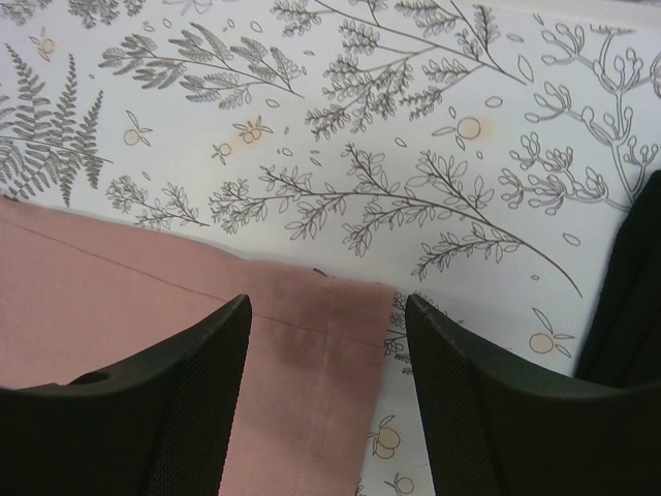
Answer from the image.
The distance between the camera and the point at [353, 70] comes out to 175 mm.
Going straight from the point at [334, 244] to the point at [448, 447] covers 99 mm.
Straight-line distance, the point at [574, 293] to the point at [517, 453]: 116 mm.
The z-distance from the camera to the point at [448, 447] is 96 mm.
